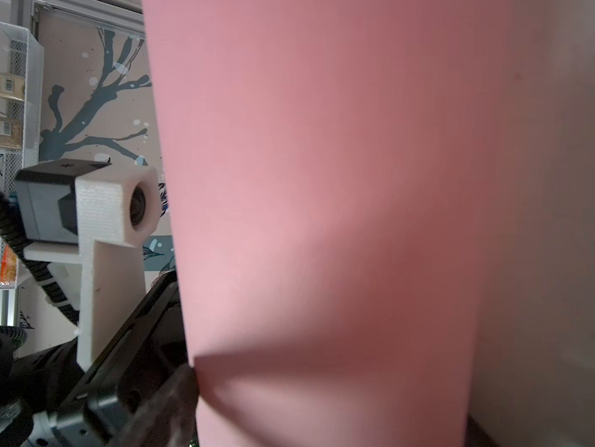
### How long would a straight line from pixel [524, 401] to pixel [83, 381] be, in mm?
A straight line from pixel [524, 401] to pixel [83, 381] would be 161 millimeters long.

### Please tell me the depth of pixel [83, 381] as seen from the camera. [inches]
Pixel [83, 381] appears at a camera distance of 5.0 inches.

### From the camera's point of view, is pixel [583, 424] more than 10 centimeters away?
no

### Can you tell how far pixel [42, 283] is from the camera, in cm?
The camera is separated from pixel [42, 283] by 14.0 centimeters.

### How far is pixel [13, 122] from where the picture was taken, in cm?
Pixel [13, 122] has a depth from the camera of 51.4 centimeters.

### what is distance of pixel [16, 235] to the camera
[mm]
Pixel [16, 235] sits 124 millimeters from the camera.

